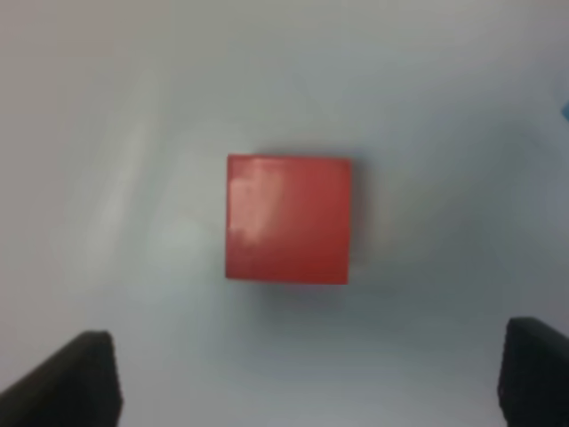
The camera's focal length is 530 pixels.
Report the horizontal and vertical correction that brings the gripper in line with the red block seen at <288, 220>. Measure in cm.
left: 0.3 cm / up: 0.7 cm
